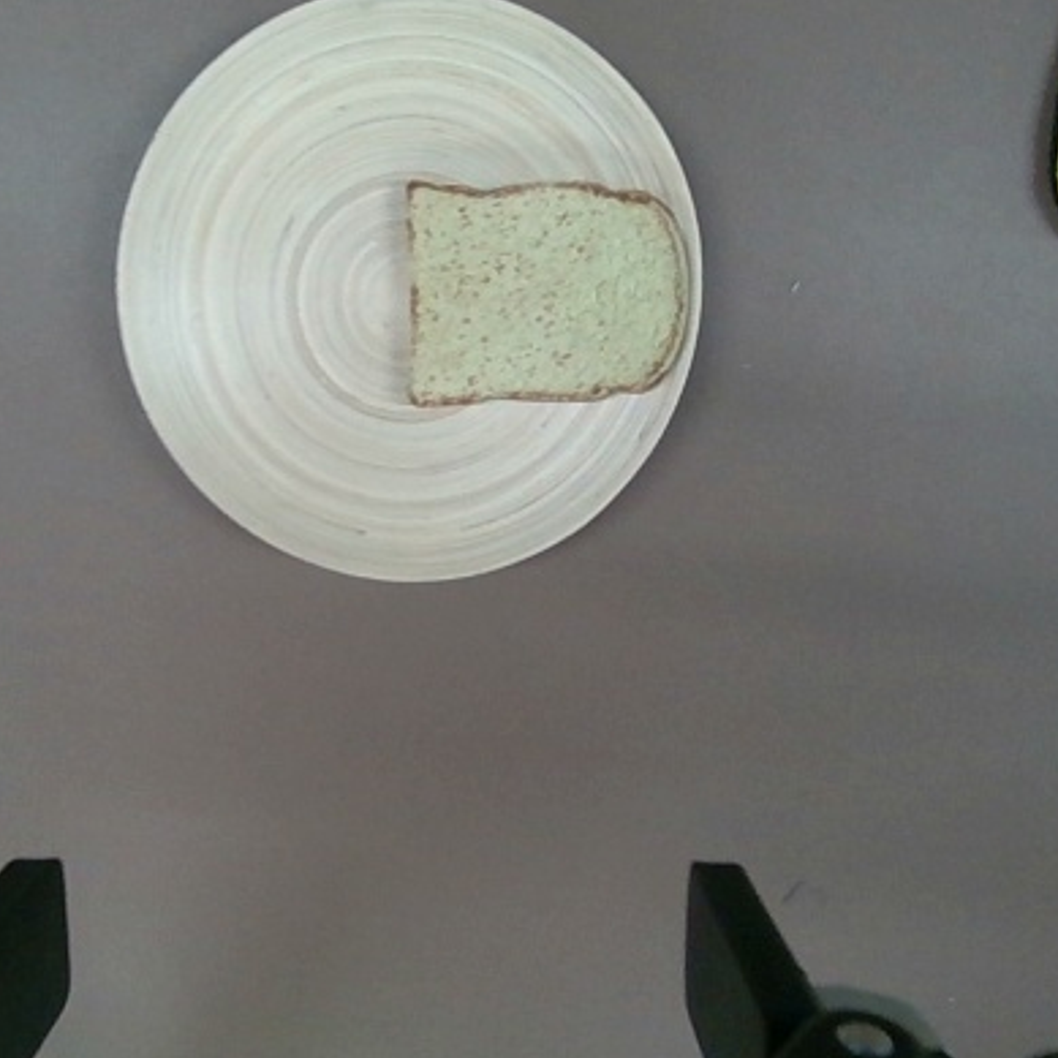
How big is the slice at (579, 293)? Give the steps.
Actual size ≈ 14.1 cm
Opposite edges: (412, 293), (686, 293)
Size in the image = 686 - 412 = 274 px
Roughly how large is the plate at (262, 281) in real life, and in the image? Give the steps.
Actual size ≈ 30.6 cm
Opposite edges: (315, 563), (503, 1)
Size in the image = sqrt((503 - 315)^2 + (563 - 1)^2) = 593 px
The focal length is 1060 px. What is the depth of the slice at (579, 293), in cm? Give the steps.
Distance = focal length * actual size / size in the image = 1060 * 14.1 / 274 = 54.5 cm
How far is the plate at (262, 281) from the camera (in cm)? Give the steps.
Distance = focal length * actual size / size in the image = 1060 * 30.6 / 593 = 54.7 cm
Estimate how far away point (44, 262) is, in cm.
58.1
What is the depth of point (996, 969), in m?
0.689
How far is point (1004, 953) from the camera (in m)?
0.686
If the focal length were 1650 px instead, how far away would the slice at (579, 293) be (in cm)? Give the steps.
Distance = focal length * actual size / size in the image = 1650 * 14.1 / 274 = 84.9 cm
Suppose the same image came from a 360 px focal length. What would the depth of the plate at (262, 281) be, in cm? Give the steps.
Distance = focal length * actual size / size in the image = 360 * 30.6 / 593 = 18.6 cm
